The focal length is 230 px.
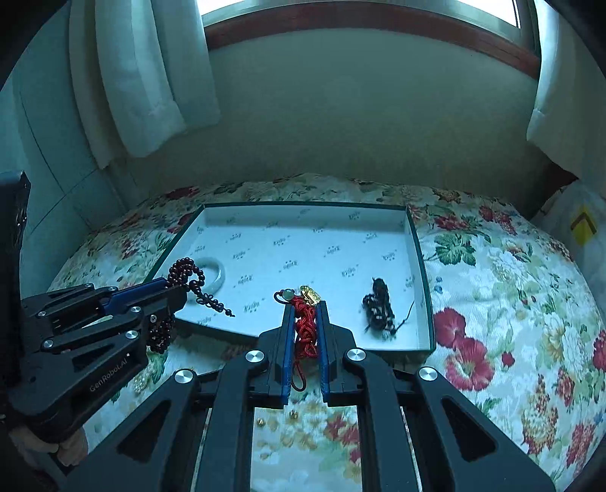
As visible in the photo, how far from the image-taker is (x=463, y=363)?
173 mm

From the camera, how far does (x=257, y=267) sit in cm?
29.5

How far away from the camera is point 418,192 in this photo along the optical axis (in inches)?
17.01

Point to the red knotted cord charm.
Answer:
(305,329)

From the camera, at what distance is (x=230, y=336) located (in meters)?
0.202

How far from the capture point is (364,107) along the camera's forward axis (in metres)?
0.420

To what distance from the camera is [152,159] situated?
0.559m

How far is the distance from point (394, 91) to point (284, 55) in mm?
247

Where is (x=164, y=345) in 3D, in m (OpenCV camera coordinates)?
(-0.105, 0.068, 0.139)

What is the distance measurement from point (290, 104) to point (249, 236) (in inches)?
12.68

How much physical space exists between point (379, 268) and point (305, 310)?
0.177m

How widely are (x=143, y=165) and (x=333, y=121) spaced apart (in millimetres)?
598

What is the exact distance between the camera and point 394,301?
237mm

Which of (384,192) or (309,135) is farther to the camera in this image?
(309,135)

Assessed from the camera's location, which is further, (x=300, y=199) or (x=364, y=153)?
(x=364, y=153)

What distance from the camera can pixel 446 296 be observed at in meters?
0.231

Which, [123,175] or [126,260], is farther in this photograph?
[123,175]

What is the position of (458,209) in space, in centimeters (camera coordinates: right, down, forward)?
(30.4, -8.8, 38.5)
